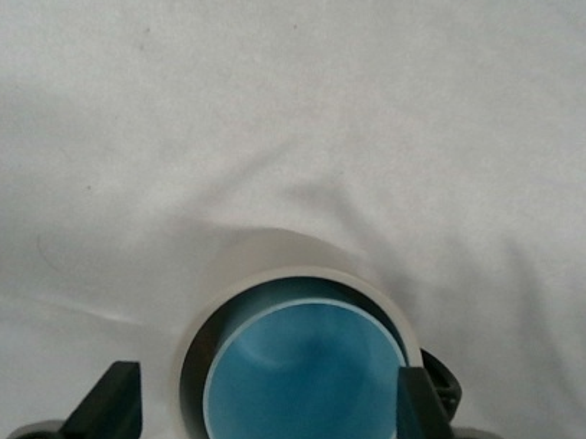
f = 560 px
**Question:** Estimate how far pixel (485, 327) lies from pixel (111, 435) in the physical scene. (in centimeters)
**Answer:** 22.1 cm

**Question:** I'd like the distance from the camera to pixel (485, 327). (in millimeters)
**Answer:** 304 mm

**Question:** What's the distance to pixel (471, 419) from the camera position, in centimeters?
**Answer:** 31.2 cm

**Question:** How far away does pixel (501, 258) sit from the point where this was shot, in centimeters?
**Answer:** 29.7 cm

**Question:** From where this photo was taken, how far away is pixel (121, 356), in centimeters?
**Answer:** 28.4 cm

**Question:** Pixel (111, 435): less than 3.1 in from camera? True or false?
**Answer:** false

